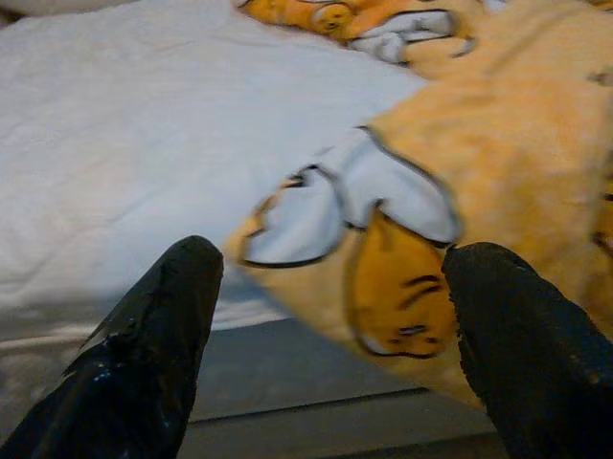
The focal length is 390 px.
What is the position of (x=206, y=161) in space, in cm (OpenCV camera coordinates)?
(-11.7, -7.6, 46.1)

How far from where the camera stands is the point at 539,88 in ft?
1.236

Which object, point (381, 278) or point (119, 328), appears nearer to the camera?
point (119, 328)

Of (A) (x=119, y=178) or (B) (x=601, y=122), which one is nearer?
(B) (x=601, y=122)

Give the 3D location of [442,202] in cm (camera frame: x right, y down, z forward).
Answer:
(12.6, -2.1, 35.0)

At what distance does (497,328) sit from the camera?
0.077 m

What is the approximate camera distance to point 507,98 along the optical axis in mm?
389

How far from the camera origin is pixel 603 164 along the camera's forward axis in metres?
0.330

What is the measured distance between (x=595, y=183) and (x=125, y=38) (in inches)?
39.74

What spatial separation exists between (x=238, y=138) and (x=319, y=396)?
0.347 m

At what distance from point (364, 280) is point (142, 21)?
3.402 feet

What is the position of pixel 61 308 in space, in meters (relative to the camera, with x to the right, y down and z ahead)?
(-0.253, 0.087, 0.403)

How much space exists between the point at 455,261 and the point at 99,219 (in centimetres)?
41.5

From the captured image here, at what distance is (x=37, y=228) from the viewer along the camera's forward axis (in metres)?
0.427

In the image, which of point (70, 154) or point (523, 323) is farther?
point (70, 154)

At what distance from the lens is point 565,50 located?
0.406m

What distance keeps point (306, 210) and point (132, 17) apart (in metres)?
1.030

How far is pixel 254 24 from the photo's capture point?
86.8cm

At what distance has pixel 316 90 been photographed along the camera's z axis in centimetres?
55.4

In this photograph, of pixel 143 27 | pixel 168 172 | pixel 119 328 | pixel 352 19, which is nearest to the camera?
pixel 119 328

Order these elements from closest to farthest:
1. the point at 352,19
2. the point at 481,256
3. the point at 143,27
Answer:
the point at 481,256 < the point at 352,19 < the point at 143,27

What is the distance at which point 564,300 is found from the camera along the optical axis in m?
0.072

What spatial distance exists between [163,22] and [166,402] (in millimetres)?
1144
